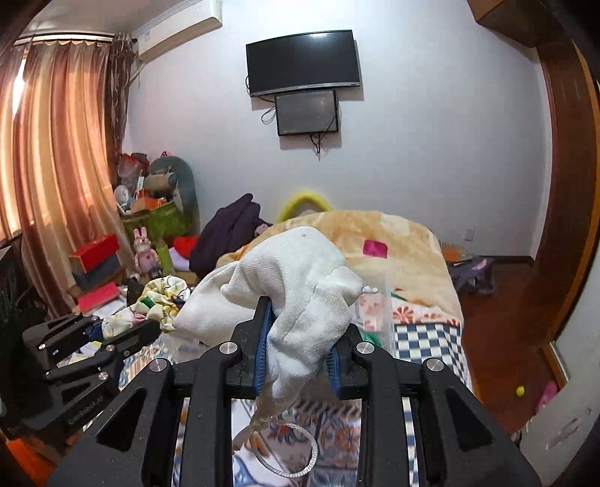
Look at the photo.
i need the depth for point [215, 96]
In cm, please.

139.1 centimeters

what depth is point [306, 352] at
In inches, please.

3.0 inches

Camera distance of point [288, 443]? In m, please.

0.170 meters

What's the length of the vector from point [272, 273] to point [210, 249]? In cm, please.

86.4 centimeters

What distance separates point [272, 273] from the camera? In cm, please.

10.0 centimeters

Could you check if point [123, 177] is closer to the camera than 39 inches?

No

